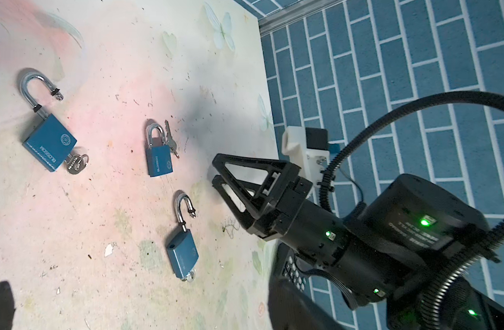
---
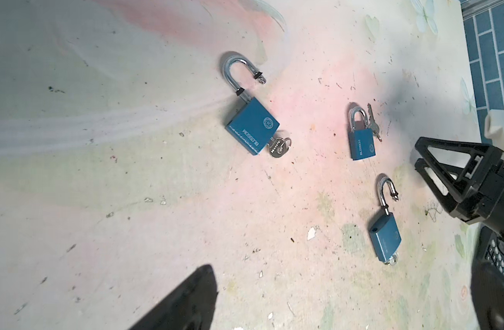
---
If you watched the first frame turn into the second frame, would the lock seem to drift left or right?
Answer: right
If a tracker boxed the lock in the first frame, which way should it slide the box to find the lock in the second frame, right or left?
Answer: right
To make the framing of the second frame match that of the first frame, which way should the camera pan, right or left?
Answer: right
